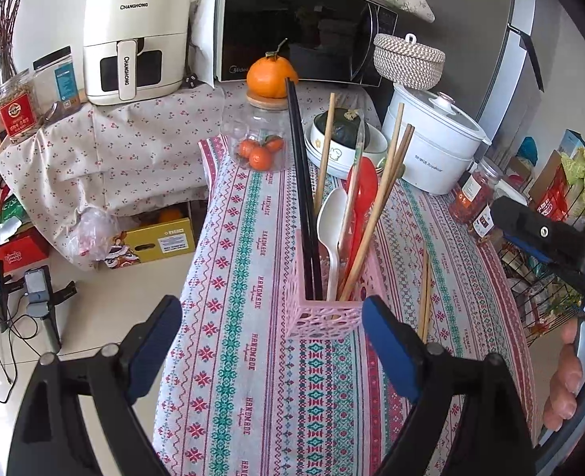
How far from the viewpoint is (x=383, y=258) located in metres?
0.346

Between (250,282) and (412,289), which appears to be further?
(412,289)

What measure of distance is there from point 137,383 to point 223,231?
271 mm

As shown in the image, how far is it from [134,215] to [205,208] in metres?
0.203

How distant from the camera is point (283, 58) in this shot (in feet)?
1.000

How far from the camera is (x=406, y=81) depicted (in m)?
0.402

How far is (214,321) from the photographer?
247mm

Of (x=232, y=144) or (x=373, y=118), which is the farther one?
(x=373, y=118)

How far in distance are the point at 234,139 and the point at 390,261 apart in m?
0.313

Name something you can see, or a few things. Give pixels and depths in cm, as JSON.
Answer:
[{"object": "patterned tablecloth", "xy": [242, 381], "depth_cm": 21.2}, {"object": "air fryer", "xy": [133, 40], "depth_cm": 23.9}, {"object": "pink lattice utensil holder", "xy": [322, 319], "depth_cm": 20.9}, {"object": "white spoon", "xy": [332, 221], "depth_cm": 20.5}, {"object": "red spoon", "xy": [364, 188], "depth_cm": 19.6}]

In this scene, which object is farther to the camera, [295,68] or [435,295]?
[295,68]

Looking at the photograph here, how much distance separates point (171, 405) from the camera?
17.8 cm

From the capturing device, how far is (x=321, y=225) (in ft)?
0.667

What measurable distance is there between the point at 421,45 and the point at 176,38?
498 millimetres

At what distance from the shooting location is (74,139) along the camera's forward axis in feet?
1.021

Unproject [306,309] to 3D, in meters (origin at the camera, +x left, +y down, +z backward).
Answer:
(-0.012, 0.057, -0.191)

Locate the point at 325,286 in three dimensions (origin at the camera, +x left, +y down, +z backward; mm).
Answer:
(-32, 46, -232)

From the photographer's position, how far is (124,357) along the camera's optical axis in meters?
0.060
